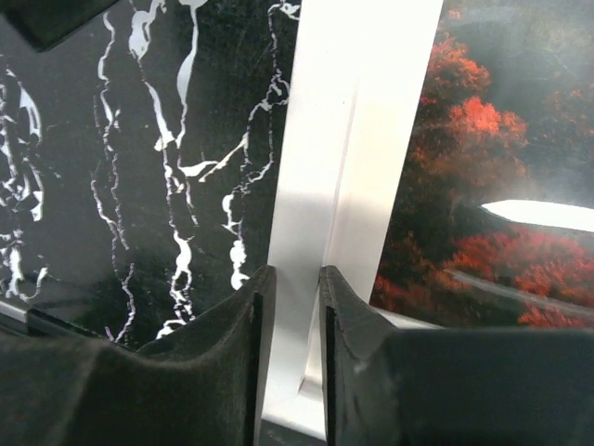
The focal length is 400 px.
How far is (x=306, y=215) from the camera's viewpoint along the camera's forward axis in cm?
14.7

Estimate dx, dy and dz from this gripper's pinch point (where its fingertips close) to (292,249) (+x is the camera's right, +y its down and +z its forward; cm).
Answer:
(-0.1, -0.9, 0.2)

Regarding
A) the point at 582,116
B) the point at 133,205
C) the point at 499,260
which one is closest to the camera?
the point at 582,116

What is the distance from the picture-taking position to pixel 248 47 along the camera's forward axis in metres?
0.170

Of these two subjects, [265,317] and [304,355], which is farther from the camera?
[304,355]

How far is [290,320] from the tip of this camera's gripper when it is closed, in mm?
22

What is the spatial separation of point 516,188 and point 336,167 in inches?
2.53

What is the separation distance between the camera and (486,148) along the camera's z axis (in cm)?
13.7

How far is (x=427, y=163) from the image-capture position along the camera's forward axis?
14.3cm

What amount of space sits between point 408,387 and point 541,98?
0.423ft

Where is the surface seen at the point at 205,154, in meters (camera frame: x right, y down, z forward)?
(-0.043, -0.032, 0.194)

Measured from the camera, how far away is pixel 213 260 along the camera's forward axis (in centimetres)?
21.2

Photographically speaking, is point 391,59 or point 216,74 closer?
point 391,59

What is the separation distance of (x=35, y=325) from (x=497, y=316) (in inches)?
11.71

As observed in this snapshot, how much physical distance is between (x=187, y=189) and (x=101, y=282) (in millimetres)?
96

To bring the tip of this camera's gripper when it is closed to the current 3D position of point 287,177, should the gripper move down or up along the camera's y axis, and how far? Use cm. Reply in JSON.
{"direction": "up", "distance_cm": 3.5}

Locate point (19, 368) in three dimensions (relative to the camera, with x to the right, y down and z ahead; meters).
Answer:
(-0.022, 0.012, 0.033)

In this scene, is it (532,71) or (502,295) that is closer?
(532,71)

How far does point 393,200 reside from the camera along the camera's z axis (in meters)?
0.150

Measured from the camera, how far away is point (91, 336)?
272mm

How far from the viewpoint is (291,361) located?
6.55 inches

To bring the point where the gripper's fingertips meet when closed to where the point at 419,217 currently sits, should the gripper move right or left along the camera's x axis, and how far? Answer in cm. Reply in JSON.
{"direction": "right", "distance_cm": 4.7}

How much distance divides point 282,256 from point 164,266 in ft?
0.333

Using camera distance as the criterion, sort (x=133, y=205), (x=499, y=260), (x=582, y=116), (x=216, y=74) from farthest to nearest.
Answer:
(x=133, y=205) > (x=216, y=74) > (x=499, y=260) > (x=582, y=116)

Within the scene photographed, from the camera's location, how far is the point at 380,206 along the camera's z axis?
152 millimetres

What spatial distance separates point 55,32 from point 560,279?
0.648 ft

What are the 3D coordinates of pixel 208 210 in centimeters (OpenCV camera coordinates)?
(-4.4, -0.6, 20.3)
